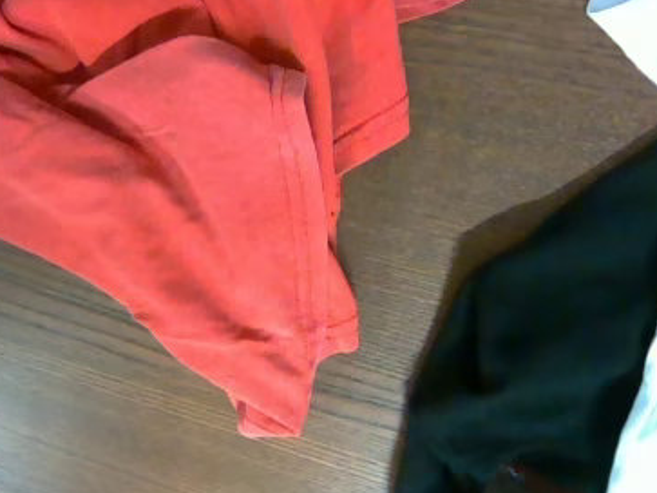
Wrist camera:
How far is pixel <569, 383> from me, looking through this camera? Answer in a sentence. Pixel <569, 383> sits about 0.262 m away.
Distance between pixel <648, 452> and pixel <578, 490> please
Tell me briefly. Looks like 0.032 m.
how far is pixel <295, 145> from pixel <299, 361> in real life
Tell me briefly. 0.099 m
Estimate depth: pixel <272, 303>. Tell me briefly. Roughly 0.267 m.
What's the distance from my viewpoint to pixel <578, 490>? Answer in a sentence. The camera is 0.263 m from pixel <578, 490>.
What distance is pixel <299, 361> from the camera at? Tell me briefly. Around 0.274 m.
